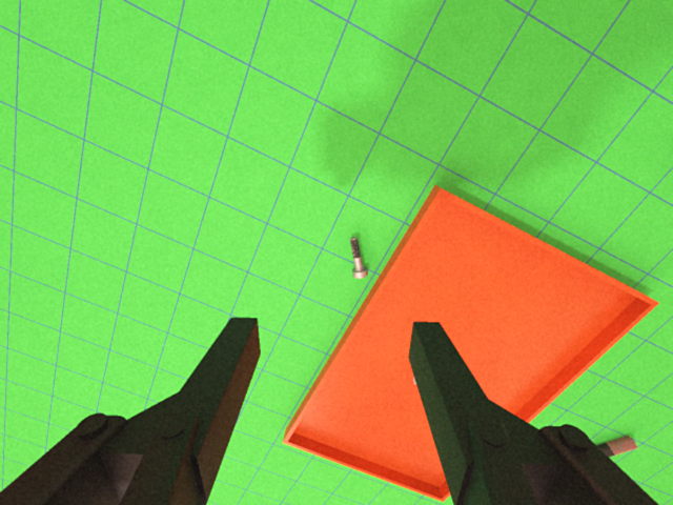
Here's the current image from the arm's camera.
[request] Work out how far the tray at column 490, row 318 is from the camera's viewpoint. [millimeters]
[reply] ~229 millimeters
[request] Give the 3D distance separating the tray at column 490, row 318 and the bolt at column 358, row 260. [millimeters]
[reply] ~114 millimeters
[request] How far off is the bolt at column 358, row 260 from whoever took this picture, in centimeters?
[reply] ~21.0 centimeters
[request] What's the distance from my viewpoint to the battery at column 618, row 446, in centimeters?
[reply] ~26.7 centimeters
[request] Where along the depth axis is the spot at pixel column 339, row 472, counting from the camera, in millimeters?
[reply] ~314 millimeters
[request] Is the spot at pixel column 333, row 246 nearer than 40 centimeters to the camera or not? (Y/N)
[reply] Y
